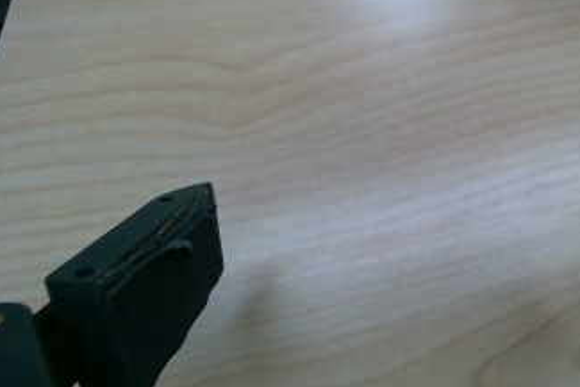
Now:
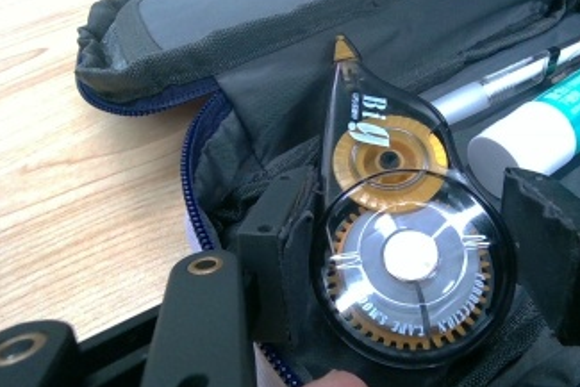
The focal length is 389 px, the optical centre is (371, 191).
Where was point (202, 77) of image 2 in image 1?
out of view
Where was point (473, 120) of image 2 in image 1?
out of view
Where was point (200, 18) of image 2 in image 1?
out of view
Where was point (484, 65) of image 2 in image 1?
out of view
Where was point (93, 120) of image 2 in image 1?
out of view
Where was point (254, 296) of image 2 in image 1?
on the gripper
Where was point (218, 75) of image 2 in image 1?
out of view
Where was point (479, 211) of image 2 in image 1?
out of view
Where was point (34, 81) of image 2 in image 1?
out of view
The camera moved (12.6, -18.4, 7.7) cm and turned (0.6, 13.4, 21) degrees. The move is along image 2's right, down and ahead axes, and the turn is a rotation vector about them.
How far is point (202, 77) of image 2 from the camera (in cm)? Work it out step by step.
In image 1: out of view, so can't triangulate
Depth: about 11.7 cm
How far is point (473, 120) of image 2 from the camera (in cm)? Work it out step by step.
In image 1: out of view, so can't triangulate
Depth: about 15.2 cm
